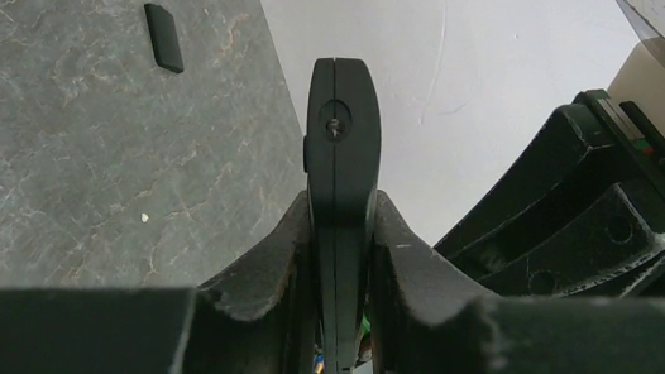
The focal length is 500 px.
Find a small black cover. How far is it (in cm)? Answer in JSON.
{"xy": [159, 19], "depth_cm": 43.5}
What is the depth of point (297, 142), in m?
0.760
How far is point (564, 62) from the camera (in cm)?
77.2
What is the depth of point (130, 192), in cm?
33.6
